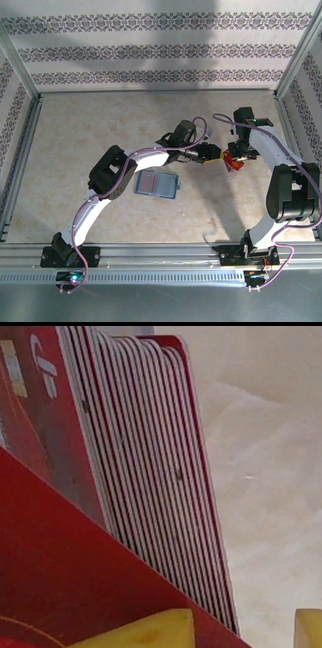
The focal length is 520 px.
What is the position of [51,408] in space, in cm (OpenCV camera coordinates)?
(-1.7, -1.3, 8.6)

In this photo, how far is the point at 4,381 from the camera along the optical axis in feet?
0.327

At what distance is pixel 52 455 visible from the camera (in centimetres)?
9.1

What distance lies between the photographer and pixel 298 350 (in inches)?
6.22

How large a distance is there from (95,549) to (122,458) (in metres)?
0.015

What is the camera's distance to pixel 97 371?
79 millimetres

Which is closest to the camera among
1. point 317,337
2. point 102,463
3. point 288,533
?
point 102,463

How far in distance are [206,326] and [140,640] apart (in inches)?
4.10

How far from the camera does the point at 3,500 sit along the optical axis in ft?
0.267

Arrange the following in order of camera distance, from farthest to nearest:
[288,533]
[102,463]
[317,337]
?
[288,533]
[317,337]
[102,463]

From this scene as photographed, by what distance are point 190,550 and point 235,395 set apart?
8.4cm

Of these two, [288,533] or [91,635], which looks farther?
[288,533]

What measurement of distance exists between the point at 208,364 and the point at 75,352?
0.088 meters

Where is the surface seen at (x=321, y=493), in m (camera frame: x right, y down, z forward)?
(0.056, 0.002, 0.176)

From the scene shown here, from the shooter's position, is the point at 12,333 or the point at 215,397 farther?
the point at 215,397

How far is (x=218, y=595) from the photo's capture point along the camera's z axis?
9.7 centimetres

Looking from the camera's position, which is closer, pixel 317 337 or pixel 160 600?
pixel 160 600

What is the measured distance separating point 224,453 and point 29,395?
90 millimetres

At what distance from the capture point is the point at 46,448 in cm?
9.2

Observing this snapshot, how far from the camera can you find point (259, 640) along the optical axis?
7.76 inches

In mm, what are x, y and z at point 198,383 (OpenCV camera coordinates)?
(12, -33, 161)

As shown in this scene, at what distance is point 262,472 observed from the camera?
17.3 cm
